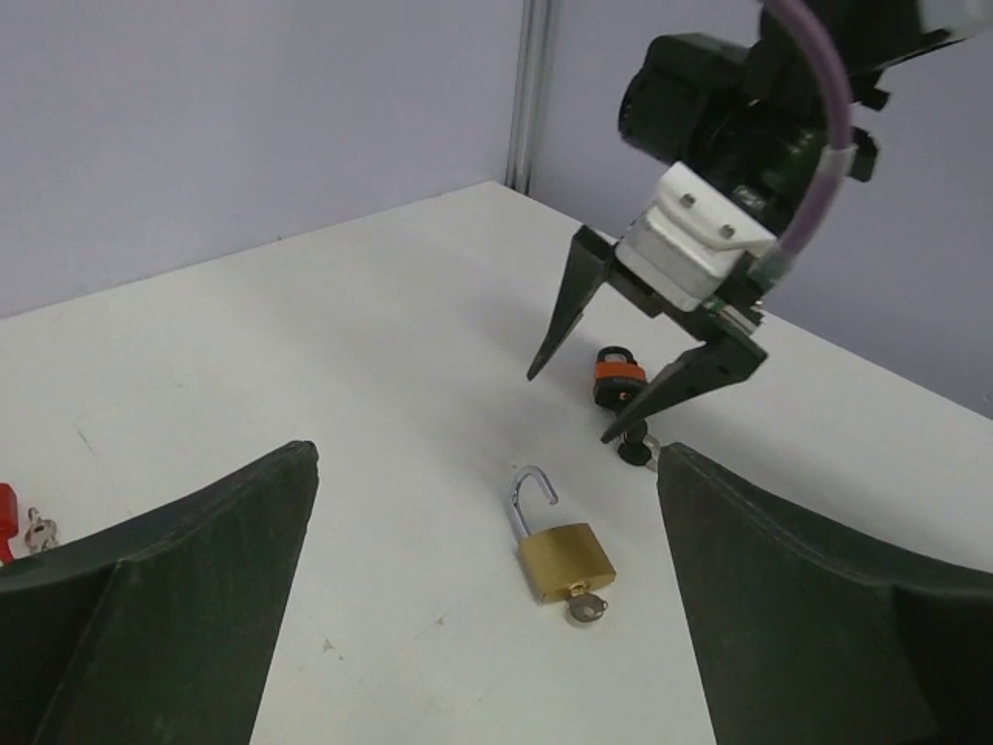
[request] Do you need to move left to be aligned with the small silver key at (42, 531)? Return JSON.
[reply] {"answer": true}
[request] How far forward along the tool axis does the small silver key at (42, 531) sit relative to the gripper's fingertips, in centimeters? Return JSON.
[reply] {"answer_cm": 7.8}
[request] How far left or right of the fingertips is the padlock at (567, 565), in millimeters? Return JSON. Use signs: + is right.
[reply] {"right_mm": 43}
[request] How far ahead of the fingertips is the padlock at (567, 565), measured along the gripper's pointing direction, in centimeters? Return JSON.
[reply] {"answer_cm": 6.1}
